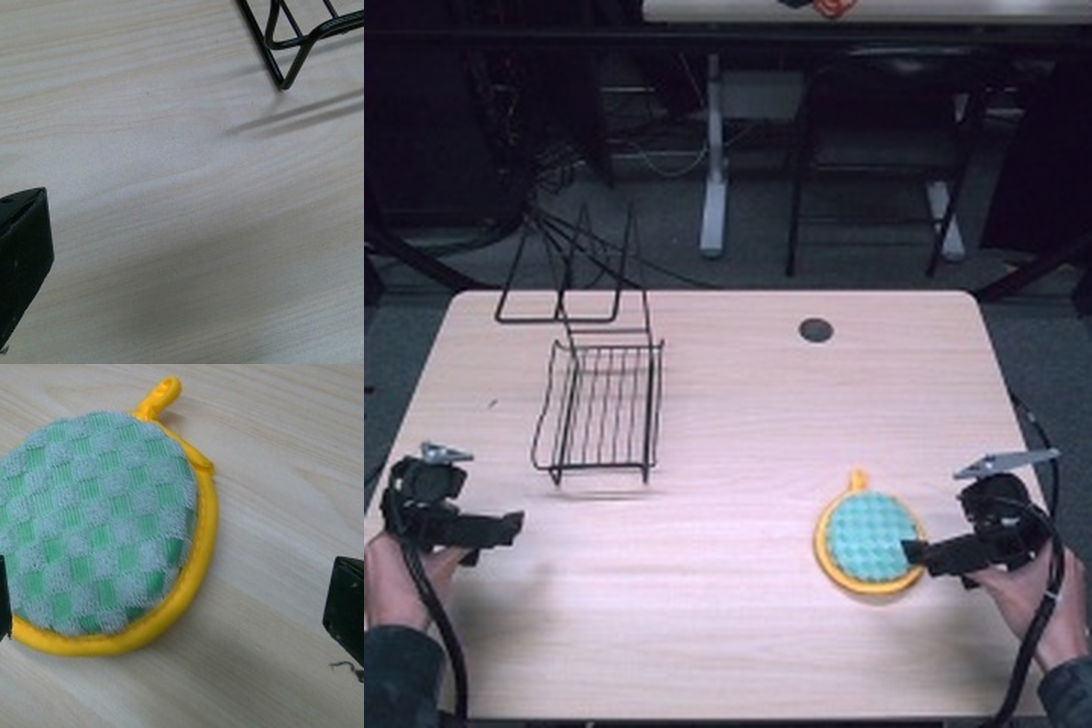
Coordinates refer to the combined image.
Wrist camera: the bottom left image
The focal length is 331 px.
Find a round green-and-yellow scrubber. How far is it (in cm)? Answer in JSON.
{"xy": [93, 524], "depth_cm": 14.1}
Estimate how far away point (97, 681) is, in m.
0.151
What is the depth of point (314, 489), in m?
0.163
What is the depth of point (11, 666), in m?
0.159
